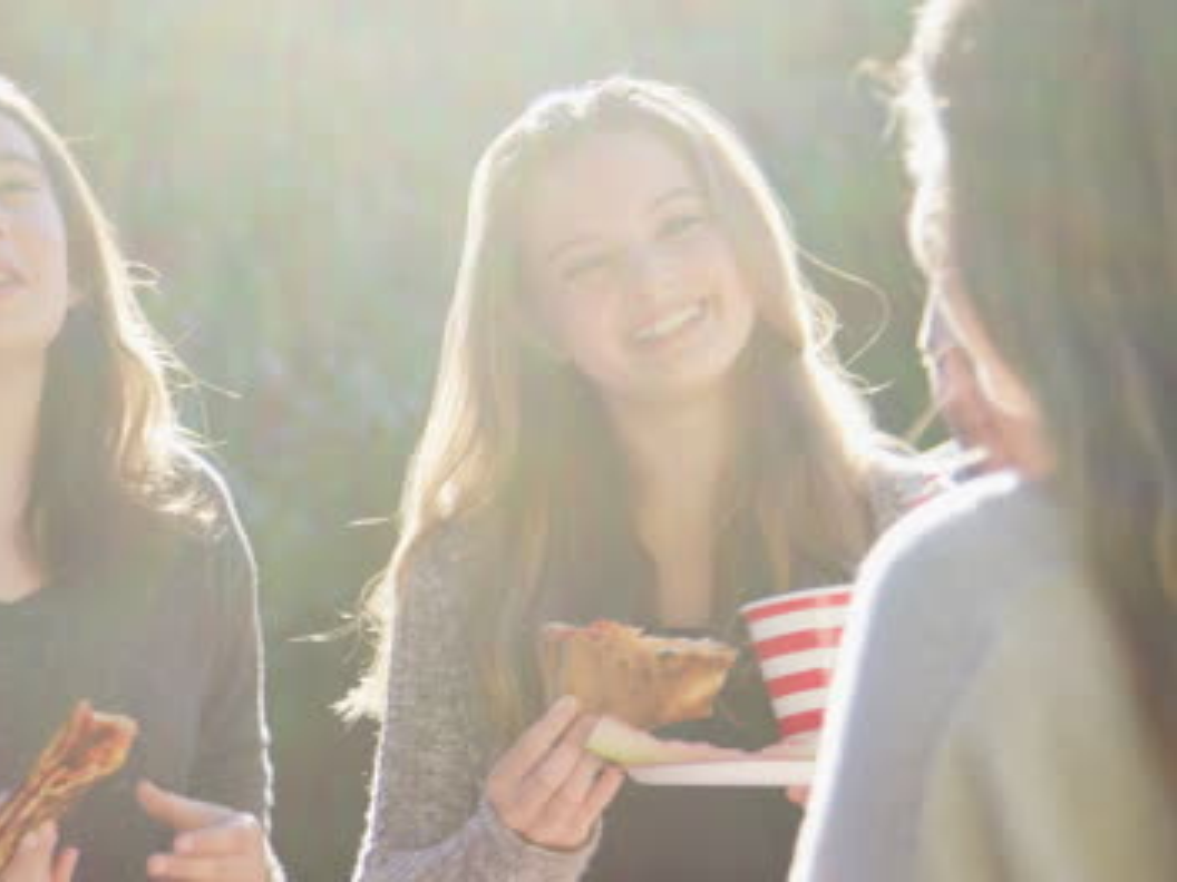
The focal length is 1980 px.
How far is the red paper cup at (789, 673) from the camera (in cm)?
226.2
